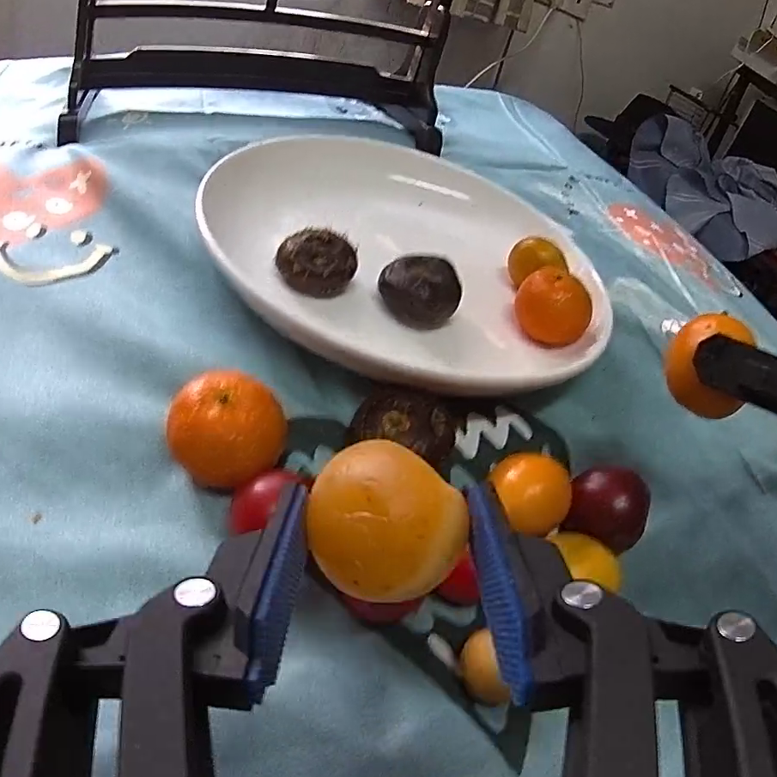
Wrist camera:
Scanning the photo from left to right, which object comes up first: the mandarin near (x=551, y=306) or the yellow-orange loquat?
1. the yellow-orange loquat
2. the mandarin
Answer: 1
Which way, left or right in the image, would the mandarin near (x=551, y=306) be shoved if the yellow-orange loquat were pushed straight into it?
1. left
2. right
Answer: 2
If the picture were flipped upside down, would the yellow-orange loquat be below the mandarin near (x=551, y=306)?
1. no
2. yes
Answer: 1
